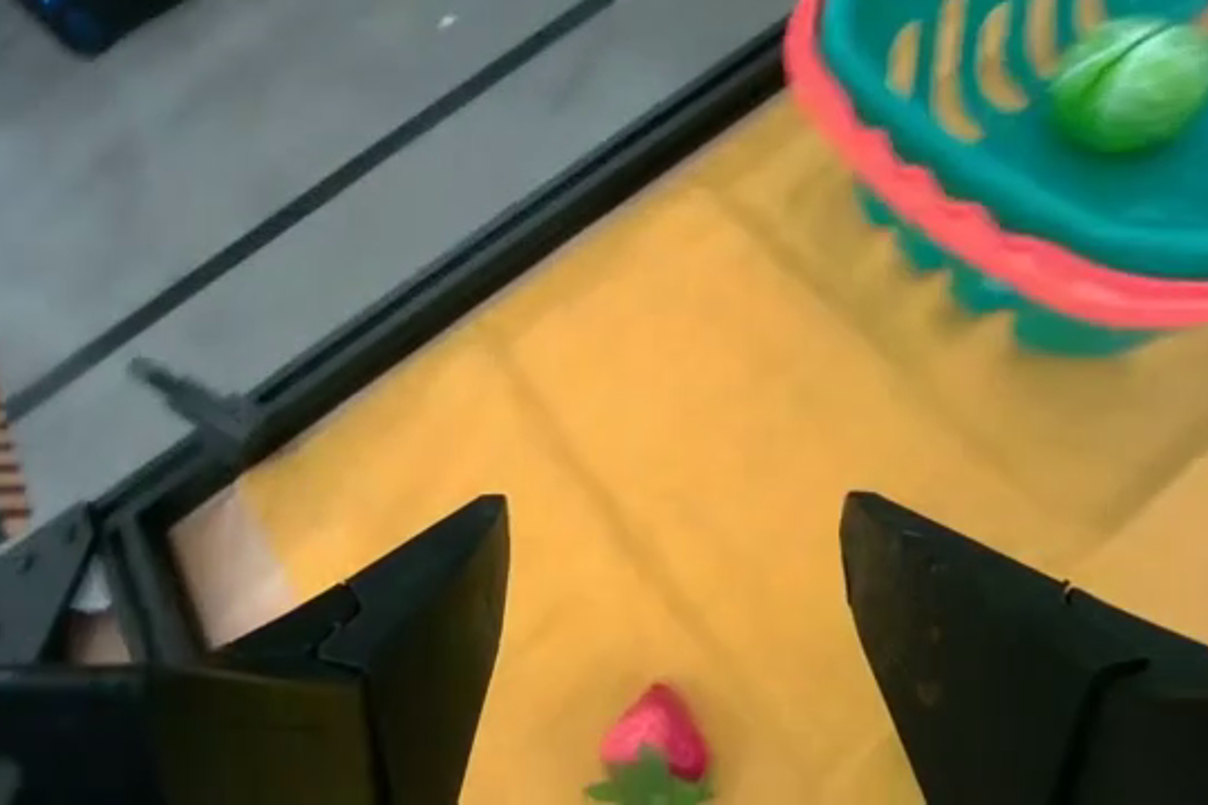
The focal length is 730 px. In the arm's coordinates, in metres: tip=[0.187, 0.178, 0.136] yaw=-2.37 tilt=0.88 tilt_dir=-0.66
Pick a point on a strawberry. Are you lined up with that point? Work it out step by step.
Strawberry: at (654, 734)
Where the gripper would land if it went straight down: (705, 688)
Error right in the image ≈ -0.015 m
Error up in the image ≈ -0.015 m
Image right, in the arm's axes = (cos(yaw), sin(yaw)) = (cos(-2.37), sin(-2.37)) = (-0.717, -0.697)
Image up, in the arm's axes = (-sin(yaw), cos(yaw)) = (0.697, -0.717)
Move = error right × image right + error up × image up = -0.015 × (-0.717, -0.697) + (-0.015) × (0.697, -0.717) = (0.000, 0.021) m
New position = tip + move = (0.187, 0.178) + (0.000, 0.021) = (0.187, 0.199) m
Distance to move = √(0.000² + 0.021²) = 0.021 m
Lined up (within 0.02 m)? 0.021 ≥ 0.02, so no
